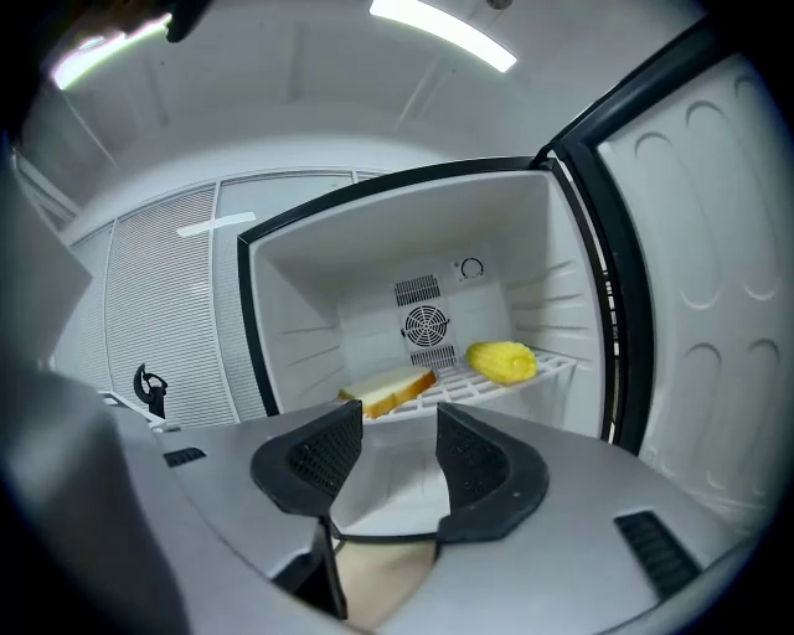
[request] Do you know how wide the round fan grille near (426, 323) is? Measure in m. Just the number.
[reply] 0.081
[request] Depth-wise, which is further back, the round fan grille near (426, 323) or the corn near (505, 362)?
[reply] round fan grille
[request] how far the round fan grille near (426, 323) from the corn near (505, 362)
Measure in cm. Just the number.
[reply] 19.4
